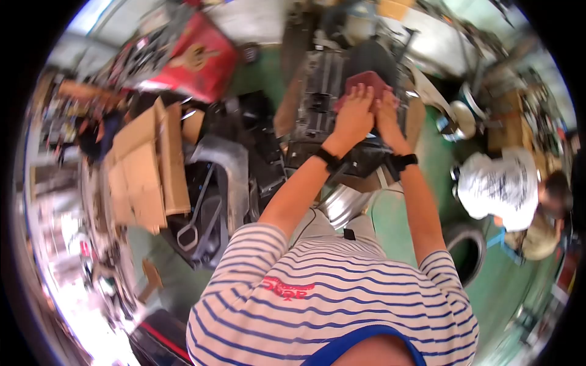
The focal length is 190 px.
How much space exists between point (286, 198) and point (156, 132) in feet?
3.83

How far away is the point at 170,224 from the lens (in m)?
1.21

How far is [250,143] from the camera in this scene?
1.20m

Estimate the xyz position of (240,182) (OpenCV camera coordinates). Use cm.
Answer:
(-35.8, -8.5, 111.8)

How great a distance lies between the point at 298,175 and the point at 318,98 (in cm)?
31.3

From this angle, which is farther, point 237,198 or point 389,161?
point 237,198

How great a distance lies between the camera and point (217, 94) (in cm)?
129.0

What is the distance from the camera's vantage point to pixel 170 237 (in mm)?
1240

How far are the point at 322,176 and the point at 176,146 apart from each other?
1.07 meters

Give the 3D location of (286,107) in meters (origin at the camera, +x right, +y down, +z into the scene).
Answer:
(-0.048, -0.347, 0.672)

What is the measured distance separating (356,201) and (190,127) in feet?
4.45

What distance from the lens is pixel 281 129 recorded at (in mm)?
675

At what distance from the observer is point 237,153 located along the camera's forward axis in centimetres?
109.6

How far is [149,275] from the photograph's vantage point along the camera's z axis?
142.5 cm

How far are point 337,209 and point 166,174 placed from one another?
106.9cm

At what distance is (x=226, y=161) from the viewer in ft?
3.63

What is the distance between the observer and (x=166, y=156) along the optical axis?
94.6cm

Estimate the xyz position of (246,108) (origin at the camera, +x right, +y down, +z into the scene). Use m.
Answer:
(-0.367, -0.612, 1.165)

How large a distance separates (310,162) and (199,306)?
12.36 inches
